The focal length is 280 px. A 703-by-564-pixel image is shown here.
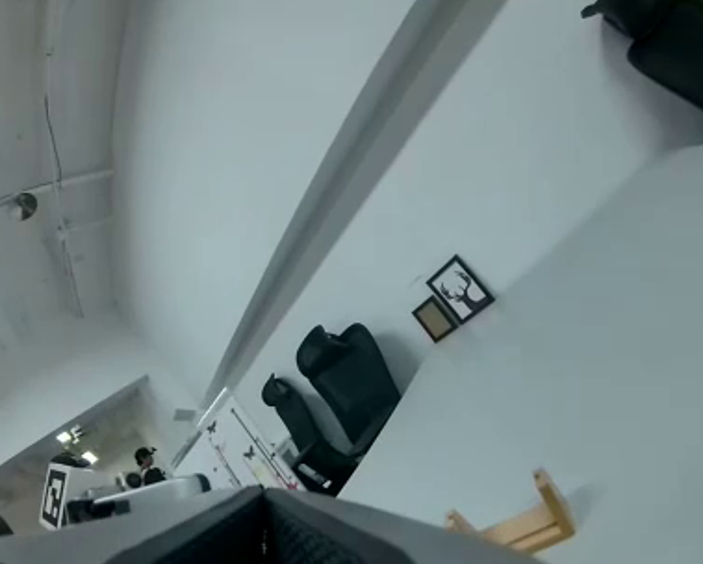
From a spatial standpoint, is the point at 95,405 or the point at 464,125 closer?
the point at 464,125

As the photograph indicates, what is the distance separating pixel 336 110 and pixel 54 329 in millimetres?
3090

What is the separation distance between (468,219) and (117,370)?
2918mm

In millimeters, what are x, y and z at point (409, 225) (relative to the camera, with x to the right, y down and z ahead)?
(198, -195, 1007)

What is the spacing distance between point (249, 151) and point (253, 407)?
1753 millimetres

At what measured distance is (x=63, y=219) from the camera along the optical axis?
1348mm

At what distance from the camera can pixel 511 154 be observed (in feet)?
2.624

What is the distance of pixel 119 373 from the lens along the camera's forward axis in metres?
1.947

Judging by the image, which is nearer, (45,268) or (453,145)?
(453,145)

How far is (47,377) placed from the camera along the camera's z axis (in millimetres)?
1481

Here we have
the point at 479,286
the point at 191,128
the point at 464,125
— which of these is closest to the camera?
the point at 464,125

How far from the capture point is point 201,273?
4.656ft

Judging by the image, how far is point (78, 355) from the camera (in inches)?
70.82

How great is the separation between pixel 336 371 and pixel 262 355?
2.040ft

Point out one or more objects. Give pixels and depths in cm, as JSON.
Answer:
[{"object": "holder", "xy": [520, 527], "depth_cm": 15.5}]

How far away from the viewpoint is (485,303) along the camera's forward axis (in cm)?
92.3

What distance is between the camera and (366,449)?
0.698 m

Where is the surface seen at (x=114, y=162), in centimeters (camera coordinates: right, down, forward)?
(-152.8, -93.3, 149.2)
